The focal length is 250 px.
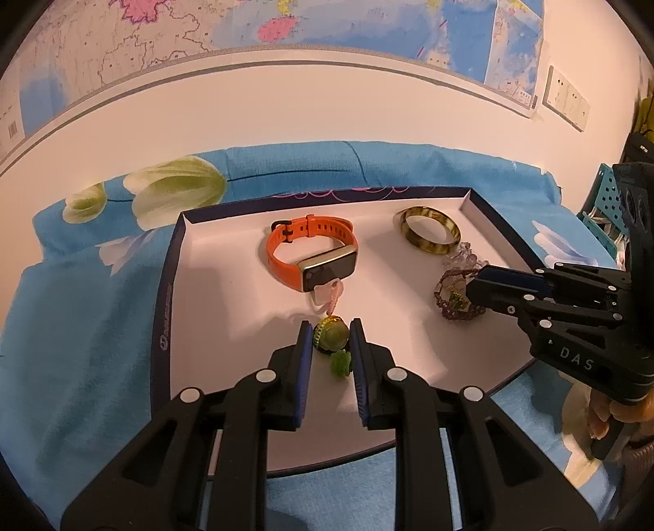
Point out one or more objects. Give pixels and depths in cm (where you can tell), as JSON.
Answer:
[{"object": "tortoiseshell bangle", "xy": [429, 230]}, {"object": "dark red beaded bracelet", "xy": [454, 312]}, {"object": "teal perforated rack", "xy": [604, 196]}, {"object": "orange smart band", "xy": [310, 253]}, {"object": "blue floral cloth", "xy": [82, 326]}, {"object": "round green pendant", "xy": [333, 334], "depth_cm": 12.2}]

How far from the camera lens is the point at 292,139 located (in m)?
0.250

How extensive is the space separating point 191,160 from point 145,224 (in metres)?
0.093

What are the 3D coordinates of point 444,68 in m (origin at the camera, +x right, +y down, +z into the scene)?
(0.141, -0.238, 0.213)

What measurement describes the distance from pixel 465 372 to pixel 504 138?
383 millimetres

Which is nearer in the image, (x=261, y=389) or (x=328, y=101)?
(x=261, y=389)

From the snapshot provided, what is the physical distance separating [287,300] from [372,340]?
6.0 cm

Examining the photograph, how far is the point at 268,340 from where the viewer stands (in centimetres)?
14.2

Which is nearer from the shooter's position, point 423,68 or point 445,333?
point 445,333

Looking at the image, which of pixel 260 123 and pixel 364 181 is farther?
pixel 364 181

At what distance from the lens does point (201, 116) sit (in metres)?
0.201

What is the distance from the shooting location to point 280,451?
9.9cm

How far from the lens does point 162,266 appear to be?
0.554 feet

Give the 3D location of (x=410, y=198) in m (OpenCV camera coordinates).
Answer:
(0.080, -0.064, 0.233)

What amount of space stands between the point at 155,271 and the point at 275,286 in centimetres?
10.1

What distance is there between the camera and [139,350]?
12.2 cm

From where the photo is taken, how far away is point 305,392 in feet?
0.268

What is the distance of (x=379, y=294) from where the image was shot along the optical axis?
0.565 ft
